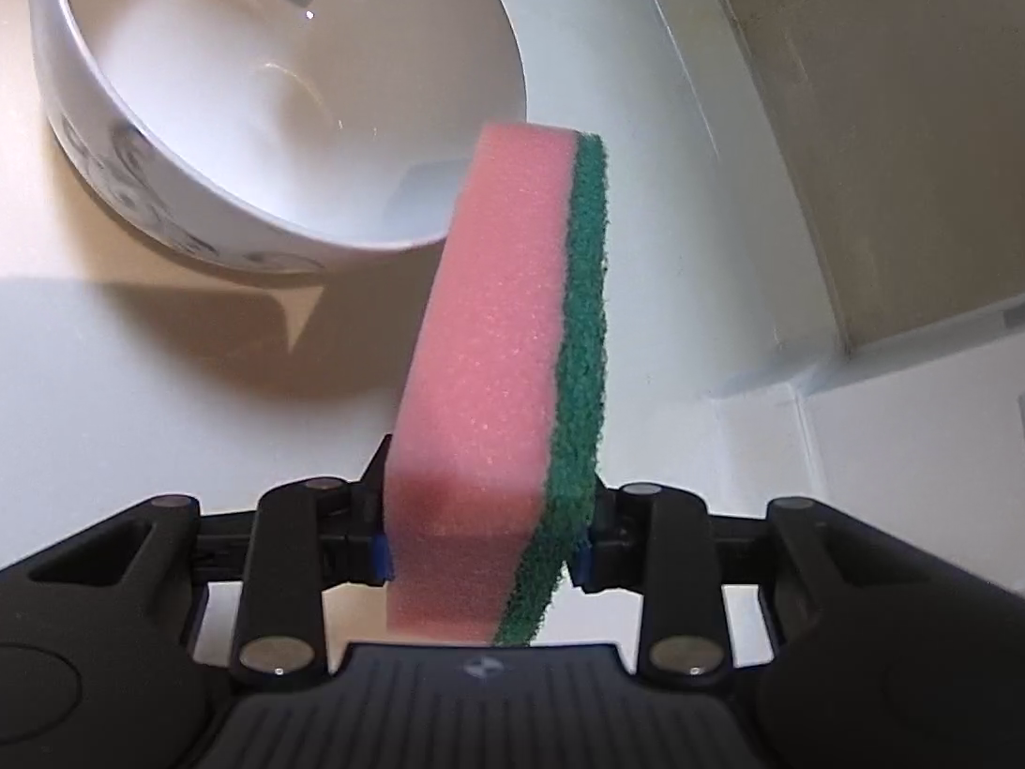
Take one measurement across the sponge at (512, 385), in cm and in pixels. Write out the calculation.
True size ≈ 3.1 cm
Opposite edges: (408, 374), (604, 395)
Size in pixels = √((604 - 408)² + (395 - 374)²) = 197 px
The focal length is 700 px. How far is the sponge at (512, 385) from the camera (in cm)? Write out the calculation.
Depth = focal length × true size / size in pixels = 700 × 3.1 / 197 = 11.0 cm
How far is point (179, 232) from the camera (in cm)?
15.3
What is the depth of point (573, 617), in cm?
27.9
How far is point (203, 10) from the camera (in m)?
0.21
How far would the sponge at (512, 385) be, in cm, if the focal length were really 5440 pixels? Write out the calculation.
Depth = focal length × true size / size in pixels = 5440 × 3.1 / 197 = 85.6 cm
